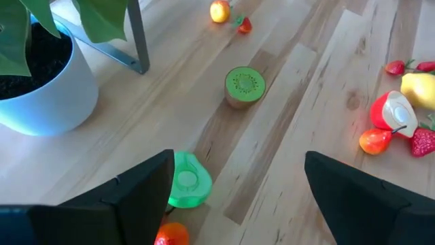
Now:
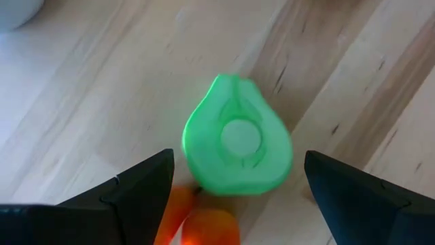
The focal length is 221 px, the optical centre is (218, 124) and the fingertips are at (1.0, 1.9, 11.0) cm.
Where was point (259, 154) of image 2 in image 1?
[196, 185]
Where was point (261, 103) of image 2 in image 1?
[198, 164]
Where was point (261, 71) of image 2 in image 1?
[199, 150]
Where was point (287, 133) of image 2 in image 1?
[210, 177]
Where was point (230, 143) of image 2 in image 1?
[181, 180]
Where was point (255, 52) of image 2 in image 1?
[195, 141]
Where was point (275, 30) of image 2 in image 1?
[205, 130]
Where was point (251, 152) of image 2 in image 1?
[191, 184]
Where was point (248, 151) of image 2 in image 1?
[190, 184]
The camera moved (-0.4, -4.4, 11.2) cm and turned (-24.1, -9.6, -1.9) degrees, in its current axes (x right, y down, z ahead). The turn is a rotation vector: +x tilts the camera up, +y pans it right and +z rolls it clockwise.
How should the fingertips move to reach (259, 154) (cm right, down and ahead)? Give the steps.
Same point in image 1: (196, 185)
Lens distortion: small
With the camera's turn undone = (196, 185) rotated by (24.1, 9.6, 1.9) degrees = (233, 90)
Shift in y = 90 - 154 = -64 px
Pixels from centre = 90 - 124 = -34 px
Depth = (focal length * move down - pixels from centre * move ahead) / shift = (221 * (-4.4) - (-34) * 11.2) / (-64) = (-972.4 - (-380.8)) / (-64) = -591.6 / (-64) = 9.2 cm
Right of the camera = (x - centre x) * depth / focal length = (259 - 218) * 9.2 / 221 = 1.7 cm
Down from the camera = (y - centre y) * depth / focal length = (154 - 124) * 9.2 / 221 = 1.2 cm
From the fingertips = (right, down, depth) - fingertips = (1.7, 1.2, 9.2) - (1.0, 1.9, 11.0) = (0.7, -0.7, -1.8) cm
Between the fingers? maybe
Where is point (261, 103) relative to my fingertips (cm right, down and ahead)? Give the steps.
Same point in image 1: (198, 164)
Lens distortion: small
With the camera's turn undone = (198, 164) rotated by (24.1, 9.6, 1.9) degrees = (236, 69)
Shift in y = 69 - 103 = -34 px
Pixels from centre = 69 - 124 = -55 px
Depth = (focal length * move down - pixels from centre * move ahead) / shift = (221 * (-4.4) - (-55) * 11.2) / (-34) = (-972.4 - (-616)) / (-34) = -356.4 / (-34) = 10.5 cm
Right of the camera = (x - centre x) * depth / focal length = (261 - 218) * 10.5 / 221 = 2.0 cm
Down from the camera = (y - centre y) * depth / focal length = (103 - 124) * 10.5 / 221 = -1.0 cm
From the fingertips = (right, down, depth) - fingertips = (2.0, -1.0, 10.5) - (1.0, 1.9, 11.0) = (1.0, -2.9, -0.5) cm
Between the fingers? no
